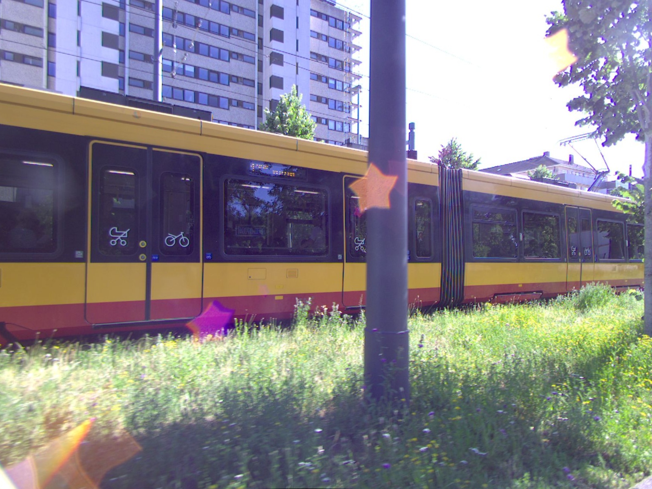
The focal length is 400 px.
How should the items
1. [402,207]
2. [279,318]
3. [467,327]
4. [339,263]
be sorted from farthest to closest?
[279,318]
[339,263]
[467,327]
[402,207]

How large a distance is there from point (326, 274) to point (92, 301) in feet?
12.0

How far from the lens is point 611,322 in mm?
6971

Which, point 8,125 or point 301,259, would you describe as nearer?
point 8,125

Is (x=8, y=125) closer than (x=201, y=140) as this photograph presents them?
Yes

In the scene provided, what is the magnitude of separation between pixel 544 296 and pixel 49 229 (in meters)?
13.4

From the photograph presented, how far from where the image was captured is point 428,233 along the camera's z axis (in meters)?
8.79

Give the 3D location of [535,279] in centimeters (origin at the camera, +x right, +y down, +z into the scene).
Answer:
(557, 91, 1092)

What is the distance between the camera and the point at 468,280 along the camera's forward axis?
938cm

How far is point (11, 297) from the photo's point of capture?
15.3ft

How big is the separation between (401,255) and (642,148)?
17.0 feet

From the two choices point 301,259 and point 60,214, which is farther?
point 301,259

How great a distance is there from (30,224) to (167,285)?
6.02 ft

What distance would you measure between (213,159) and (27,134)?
233 centimetres

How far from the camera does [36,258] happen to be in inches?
189

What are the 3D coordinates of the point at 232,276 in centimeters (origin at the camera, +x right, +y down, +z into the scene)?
(-147, 48, 620)

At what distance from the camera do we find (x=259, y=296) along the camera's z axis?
6479 millimetres

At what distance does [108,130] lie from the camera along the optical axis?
17.4 ft

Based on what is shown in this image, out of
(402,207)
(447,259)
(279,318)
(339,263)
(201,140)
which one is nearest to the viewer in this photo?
(402,207)

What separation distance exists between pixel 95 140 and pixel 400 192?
435 cm

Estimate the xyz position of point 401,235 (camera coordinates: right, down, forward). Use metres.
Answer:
(0.57, -0.07, 3.09)

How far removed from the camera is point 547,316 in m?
8.20

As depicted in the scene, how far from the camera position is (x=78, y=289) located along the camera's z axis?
5052mm
